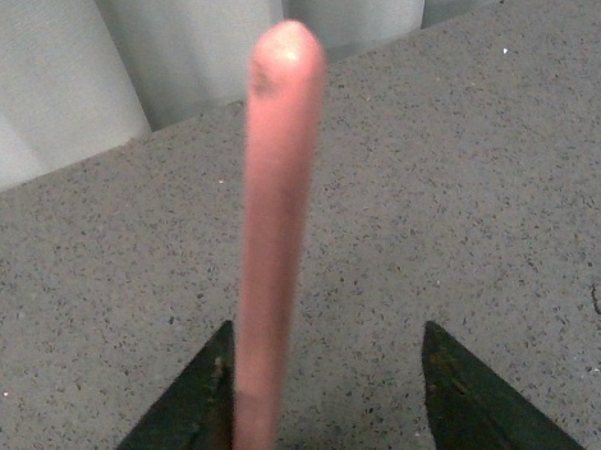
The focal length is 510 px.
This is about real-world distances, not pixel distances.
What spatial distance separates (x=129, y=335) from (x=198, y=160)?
117 millimetres

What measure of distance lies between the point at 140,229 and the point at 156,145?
6.4 cm

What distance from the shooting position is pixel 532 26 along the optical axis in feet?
1.197

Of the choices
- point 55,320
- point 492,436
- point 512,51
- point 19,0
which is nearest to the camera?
point 492,436

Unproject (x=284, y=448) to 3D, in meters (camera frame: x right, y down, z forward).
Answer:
(-0.007, 0.100, 0.228)

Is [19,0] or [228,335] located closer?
[228,335]

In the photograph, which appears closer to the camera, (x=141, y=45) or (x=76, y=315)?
(x=76, y=315)

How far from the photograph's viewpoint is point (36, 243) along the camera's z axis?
293 mm

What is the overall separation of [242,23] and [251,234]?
28.8 centimetres

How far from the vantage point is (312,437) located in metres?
0.230

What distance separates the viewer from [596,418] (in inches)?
8.98

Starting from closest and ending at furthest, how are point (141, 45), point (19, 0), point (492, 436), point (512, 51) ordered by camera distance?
point (492, 436)
point (19, 0)
point (141, 45)
point (512, 51)

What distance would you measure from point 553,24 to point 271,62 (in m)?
0.380

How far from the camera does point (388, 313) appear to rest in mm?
259

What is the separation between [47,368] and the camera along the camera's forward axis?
0.253m

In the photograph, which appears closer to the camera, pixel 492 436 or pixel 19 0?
pixel 492 436

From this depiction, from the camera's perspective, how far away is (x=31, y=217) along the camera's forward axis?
30.3cm

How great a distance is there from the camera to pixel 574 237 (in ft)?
0.904

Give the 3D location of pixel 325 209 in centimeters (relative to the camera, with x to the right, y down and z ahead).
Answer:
(1.4, -0.9, 29.5)

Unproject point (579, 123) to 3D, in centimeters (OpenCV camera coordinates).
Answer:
(17.0, -6.2, 31.6)

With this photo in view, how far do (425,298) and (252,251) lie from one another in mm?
208

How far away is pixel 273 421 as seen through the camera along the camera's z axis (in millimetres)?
87

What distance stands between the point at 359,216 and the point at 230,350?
209mm
